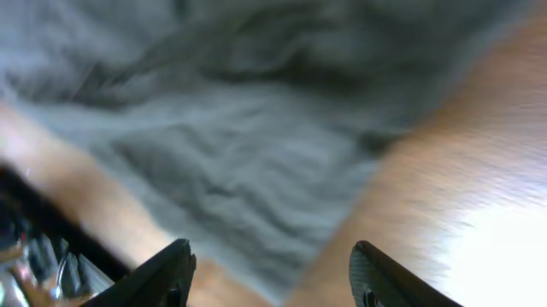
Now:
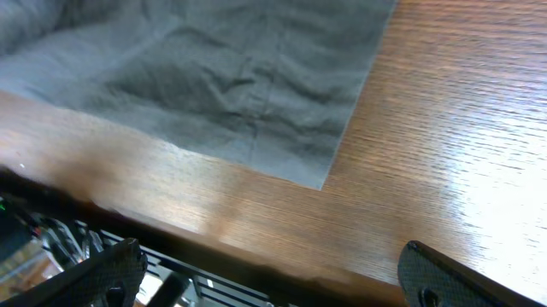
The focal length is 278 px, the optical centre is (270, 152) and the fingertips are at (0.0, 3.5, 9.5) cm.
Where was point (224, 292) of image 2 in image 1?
out of view
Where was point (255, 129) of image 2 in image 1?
[227, 238]
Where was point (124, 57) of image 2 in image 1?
[133, 129]
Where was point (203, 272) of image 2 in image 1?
out of view
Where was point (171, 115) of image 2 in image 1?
[157, 196]
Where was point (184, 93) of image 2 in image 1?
[173, 180]
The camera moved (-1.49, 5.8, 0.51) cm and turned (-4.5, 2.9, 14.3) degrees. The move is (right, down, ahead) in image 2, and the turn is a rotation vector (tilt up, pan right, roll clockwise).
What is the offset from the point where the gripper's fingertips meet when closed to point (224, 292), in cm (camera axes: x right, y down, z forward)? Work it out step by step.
In image 1: out of view, so can't triangulate
Depth by eye ~ 27.6 cm
Right of the camera ~ -4.7 cm
Down from the camera ~ 14.0 cm
From the fingertips = (right, down, depth) - fingertips = (-4.7, 14.0, 27.6) - (0.0, 3.5, 9.5) = (-4.7, 10.5, 18.1) cm
Between the fingers? no
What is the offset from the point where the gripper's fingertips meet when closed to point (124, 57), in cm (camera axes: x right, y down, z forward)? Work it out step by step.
In image 1: (133, 129)
Lens distortion: small
Without the rotation = (133, 129) rotated by (4.5, -2.9, -14.3) degrees = (110, 144)
Disparity in y = 144 - 57 = 87 px
Pixels from centre = 144 - 152 = -8 px
Depth = (focal length * move down - pixels from centre * move ahead) / disparity = (278 * 5.8 - (-8) * 0.51) / 87 = (1612.4 - (-4.08)) / 87 = 1616.48 / 87 = 18.6 cm
Right of the camera ~ -10.0 cm
Down from the camera ~ -6.4 cm
From the fingertips = (right, down, depth) - fingertips = (-10.0, -6.4, 18.6) - (0.0, 3.5, 9.5) = (-10.0, -9.9, 9.1) cm
Between the fingers? no
